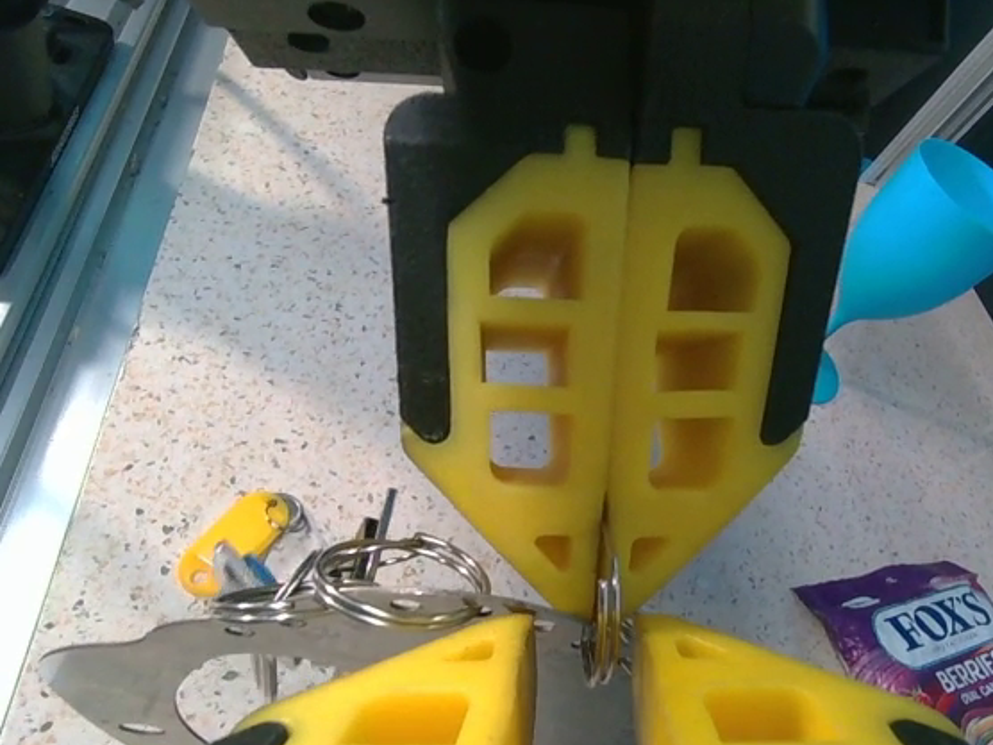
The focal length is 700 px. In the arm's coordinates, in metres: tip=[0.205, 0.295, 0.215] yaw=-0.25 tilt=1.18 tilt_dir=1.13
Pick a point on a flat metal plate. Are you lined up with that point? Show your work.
Flat metal plate: pixel (152, 686)
Where the gripper would land if lowered straight down: (584, 649)
Gap right in the picture ~ -0.056 m
Gap up in the picture ~ 0.006 m, after correcting for the viewing angle (in raw pixels, the point is below the landing spot)
Picture right, in the arm's axes = (cos(yaw), sin(yaw)) = (cos(-0.25), sin(-0.25)) = (0.969, -0.247)
Picture up, in the arm's axes = (-sin(yaw), cos(yaw)) = (0.247, 0.969)
Move = gap right * picture right + gap up * picture up = -0.056 * (0.969, -0.247) + 0.006 * (0.247, 0.969) = (-0.053, 0.020) m
New position = tip + move = (0.205, 0.295) + (-0.053, 0.020) = (0.152, 0.315) m
Distance to move = sqrt((-0.053)**2 + 0.020**2) = 0.057 m
Lined up (within 0.02 m)? 0.057 >= 0.02, so no
